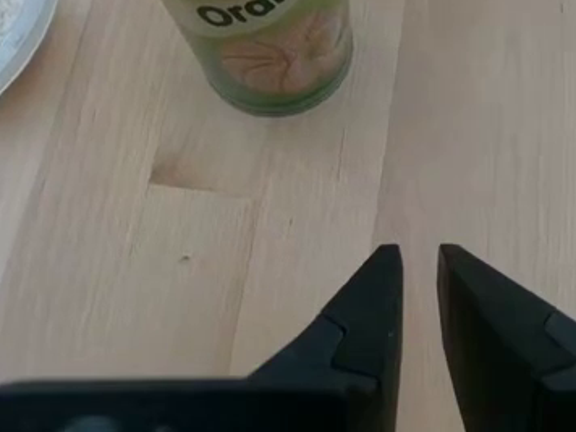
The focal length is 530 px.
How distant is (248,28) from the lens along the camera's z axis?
158 mm

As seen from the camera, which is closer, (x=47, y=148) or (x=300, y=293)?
(x=300, y=293)

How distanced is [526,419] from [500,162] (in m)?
0.166

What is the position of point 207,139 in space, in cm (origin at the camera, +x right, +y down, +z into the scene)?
(-3.3, -3.2, 22.7)

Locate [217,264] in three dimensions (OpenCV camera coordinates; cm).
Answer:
(-2.7, 1.9, 21.5)

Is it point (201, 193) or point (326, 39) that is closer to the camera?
point (326, 39)

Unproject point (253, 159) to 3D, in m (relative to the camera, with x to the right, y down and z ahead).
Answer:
(-0.014, -0.024, 0.222)

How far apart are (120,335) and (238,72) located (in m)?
0.110

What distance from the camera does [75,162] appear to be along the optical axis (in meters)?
0.233

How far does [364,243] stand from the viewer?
0.208 m

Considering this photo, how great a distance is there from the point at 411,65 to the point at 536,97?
0.185 feet

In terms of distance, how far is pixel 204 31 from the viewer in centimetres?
16.2

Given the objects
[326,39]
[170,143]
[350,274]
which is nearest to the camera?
[326,39]

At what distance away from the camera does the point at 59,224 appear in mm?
228

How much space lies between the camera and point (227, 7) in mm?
147

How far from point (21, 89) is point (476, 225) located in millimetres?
203

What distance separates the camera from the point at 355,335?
0.218ft

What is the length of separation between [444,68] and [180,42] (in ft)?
0.386

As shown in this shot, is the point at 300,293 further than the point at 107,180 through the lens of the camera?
No

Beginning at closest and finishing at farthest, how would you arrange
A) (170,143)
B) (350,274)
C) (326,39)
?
1. (326,39)
2. (350,274)
3. (170,143)

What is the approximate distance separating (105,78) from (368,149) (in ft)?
0.390

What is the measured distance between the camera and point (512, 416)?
2.51 inches

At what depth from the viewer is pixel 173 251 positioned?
0.219 m
